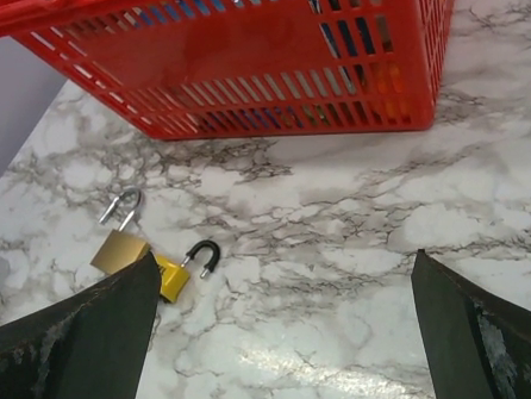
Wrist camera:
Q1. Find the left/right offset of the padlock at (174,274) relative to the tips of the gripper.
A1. I'd say 12.3 cm to the left.

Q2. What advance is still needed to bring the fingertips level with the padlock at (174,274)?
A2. Approx. 17.5 cm.

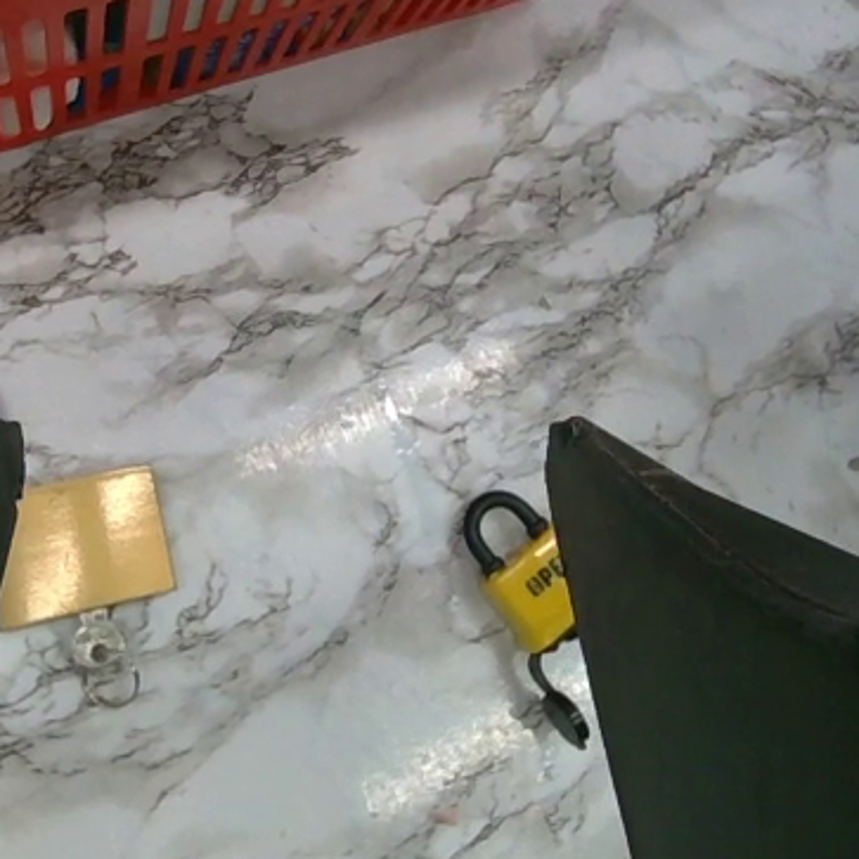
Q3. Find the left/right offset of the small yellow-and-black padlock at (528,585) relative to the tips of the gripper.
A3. I'd say 9.1 cm to the right.

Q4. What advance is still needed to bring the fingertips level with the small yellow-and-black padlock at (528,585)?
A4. Approx. 7.9 cm.

